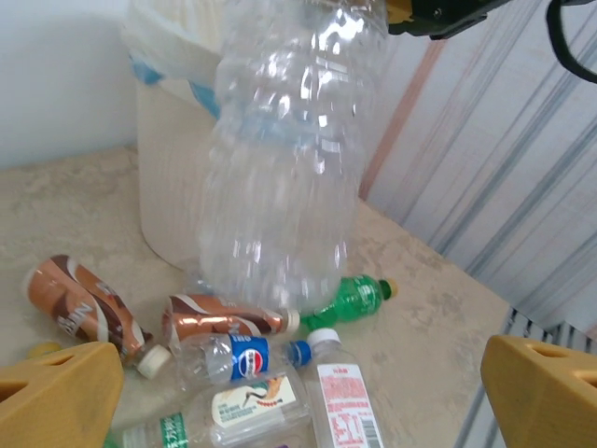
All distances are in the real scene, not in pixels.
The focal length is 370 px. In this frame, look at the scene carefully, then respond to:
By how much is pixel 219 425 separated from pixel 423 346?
0.333 m

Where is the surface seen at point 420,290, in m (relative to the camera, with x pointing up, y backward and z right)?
(-0.119, -0.624, 0.216)

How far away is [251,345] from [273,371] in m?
0.034

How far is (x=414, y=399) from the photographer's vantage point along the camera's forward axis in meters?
0.457

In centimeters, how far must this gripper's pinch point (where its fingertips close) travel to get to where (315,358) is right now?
35.1

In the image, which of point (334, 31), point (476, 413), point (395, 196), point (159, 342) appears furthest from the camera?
point (395, 196)

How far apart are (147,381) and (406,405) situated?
30.6 cm

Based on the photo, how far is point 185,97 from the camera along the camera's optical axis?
0.343 m

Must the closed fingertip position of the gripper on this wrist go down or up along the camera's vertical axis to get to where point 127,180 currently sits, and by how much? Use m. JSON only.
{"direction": "up", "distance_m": 0.104}

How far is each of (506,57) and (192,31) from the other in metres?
0.519

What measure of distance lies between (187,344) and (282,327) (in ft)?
0.410

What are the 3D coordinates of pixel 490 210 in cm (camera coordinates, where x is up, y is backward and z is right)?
(2.2, -70.7, 38.2)

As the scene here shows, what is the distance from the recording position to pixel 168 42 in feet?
1.030

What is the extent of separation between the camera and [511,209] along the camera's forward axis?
683 millimetres

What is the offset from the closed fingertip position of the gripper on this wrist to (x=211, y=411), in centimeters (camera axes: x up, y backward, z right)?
(-13.4, -22.7, -7.5)

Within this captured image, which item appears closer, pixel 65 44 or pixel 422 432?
pixel 422 432

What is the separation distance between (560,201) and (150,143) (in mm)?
668

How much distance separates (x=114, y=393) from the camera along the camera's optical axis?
0.305 feet

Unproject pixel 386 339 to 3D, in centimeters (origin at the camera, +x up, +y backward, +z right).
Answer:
(-16.8, -51.9, 13.2)

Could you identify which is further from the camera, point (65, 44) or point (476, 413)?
point (65, 44)

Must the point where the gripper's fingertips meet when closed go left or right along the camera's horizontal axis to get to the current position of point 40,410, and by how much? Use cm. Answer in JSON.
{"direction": "left", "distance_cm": 5.0}

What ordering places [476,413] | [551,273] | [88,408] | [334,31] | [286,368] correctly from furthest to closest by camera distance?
[551,273] > [476,413] > [286,368] > [334,31] > [88,408]

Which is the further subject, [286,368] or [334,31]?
[286,368]

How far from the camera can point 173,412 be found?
36.3 centimetres

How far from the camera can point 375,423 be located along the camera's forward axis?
367 millimetres

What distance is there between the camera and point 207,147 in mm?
367

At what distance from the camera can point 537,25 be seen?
580mm
